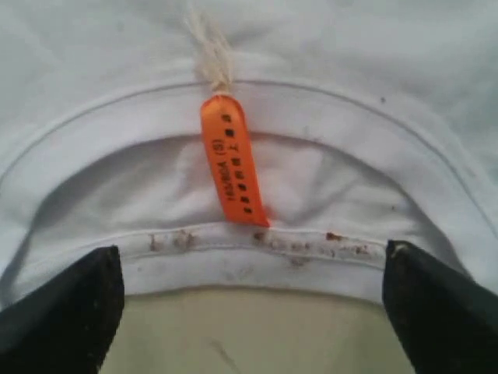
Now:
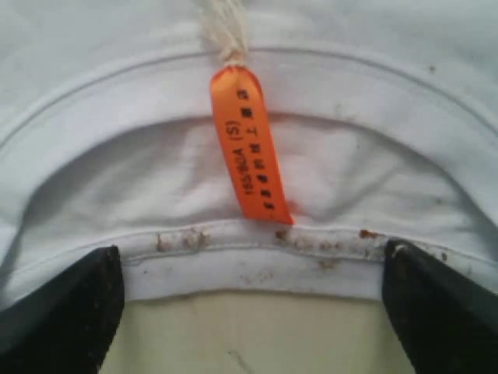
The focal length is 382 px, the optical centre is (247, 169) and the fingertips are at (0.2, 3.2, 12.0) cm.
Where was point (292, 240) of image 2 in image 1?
[268, 241]
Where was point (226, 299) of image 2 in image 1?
[210, 295]
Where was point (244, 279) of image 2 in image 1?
[227, 276]
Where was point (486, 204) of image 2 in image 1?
[431, 212]
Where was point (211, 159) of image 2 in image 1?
[199, 170]
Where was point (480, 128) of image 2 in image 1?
[423, 149]
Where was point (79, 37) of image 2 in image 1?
[92, 68]
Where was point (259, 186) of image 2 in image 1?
[239, 193]
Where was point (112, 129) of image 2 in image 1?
[116, 145]
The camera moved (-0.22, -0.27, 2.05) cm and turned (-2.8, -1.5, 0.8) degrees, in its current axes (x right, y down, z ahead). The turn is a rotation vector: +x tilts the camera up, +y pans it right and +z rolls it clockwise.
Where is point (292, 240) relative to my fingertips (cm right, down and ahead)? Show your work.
In image 1: (268, 241)
Lens distortion: small
With the camera's turn undone = (268, 241) rotated by (2.8, 1.5, -0.8) degrees = (279, 222)
Parallax in y = 222 - 240 = -18 px
Pixels from centre = 222 - 169 = 53 px
Depth = (focal length · move down - pixels from centre · move ahead) / parallax = (382 · (-0.27) - 53 · 2.05) / (-18) = (-103.14 - 108.65) / (-18) = -211.79 / (-18) = 11.8 cm
Right of the camera = (x - centre x) · depth / focal length = (292 - 247) · 11.8 / 382 = 1.4 cm
Down from the camera = (y - centre y) · depth / focal length = (240 - 169) · 11.8 / 382 = 2.2 cm
Offset = (right, down, depth) - fingertips = (1.4, 2.2, 11.8) - (0.2, 3.2, 12.0) = (1.2, -1.0, -0.2) cm
Between the fingers? yes
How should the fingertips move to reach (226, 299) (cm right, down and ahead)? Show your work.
In image 1: (210, 295)
Lens distortion: small
With the camera's turn undone = (210, 295) rotated by (2.8, 1.5, -0.8) degrees = (222, 275)
Parallax in y = 275 - 299 = -24 px
Pixels from centre = 275 - 169 = 106 px
Depth = (focal length · move down - pixels from centre · move ahead) / parallax = (382 · (-0.27) - 106 · 2.05) / (-24) = (-103.14 - 217.3) / (-24) = -320.44 / (-24) = 13.4 cm
Right of the camera = (x - centre x) · depth / focal length = (226 - 247) · 13.4 / 382 = -0.7 cm
Down from the camera = (y - centre y) · depth / focal length = (299 - 169) · 13.4 / 382 = 4.6 cm
Offset = (right, down, depth) - fingertips = (-0.7, 4.6, 13.4) - (0.2, 3.2, 12.0) = (-0.9, 1.4, 1.4) cm
Between the fingers? maybe
